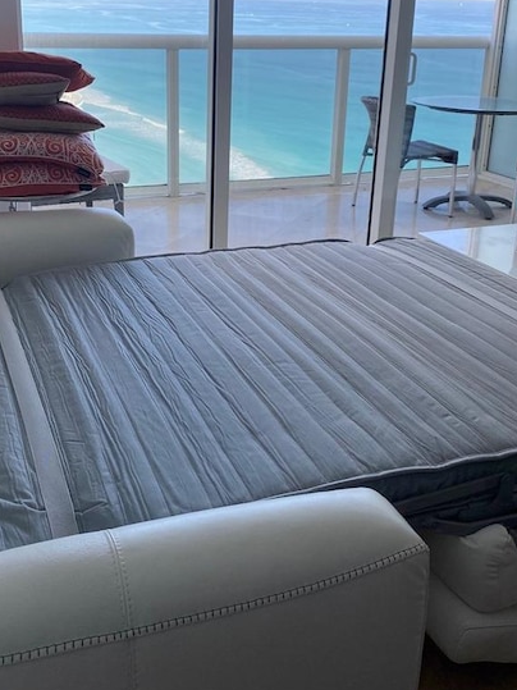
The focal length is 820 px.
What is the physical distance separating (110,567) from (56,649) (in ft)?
0.33

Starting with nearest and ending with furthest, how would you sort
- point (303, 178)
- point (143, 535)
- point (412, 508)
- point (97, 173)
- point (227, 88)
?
point (143, 535)
point (412, 508)
point (97, 173)
point (227, 88)
point (303, 178)

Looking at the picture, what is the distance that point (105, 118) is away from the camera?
353 cm

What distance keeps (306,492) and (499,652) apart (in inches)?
21.7

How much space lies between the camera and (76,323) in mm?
1838

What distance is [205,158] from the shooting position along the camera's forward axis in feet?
11.3

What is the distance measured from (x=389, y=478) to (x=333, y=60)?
2681mm

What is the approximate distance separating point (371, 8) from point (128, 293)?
212 centimetres

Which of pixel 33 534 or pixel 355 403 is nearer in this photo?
pixel 33 534

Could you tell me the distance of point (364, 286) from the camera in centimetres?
214

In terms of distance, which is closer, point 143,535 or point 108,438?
point 143,535

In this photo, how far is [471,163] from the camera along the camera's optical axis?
4.33 metres

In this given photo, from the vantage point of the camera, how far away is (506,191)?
4362mm

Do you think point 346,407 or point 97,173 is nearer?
point 346,407

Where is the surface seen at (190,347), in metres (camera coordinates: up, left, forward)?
(0.00, 0.15, 1.76)

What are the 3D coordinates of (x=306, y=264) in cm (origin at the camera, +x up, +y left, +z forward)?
(22, -13, 228)

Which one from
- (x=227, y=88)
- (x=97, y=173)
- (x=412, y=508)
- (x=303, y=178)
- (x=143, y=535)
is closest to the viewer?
(x=143, y=535)

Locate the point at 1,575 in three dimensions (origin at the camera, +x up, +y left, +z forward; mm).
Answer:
(-254, 285, 933)

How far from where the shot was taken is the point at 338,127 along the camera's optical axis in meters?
3.78

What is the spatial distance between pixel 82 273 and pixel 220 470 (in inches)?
38.4

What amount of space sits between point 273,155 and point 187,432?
8.01 ft

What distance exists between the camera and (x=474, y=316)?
1.97m

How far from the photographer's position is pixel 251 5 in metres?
3.22
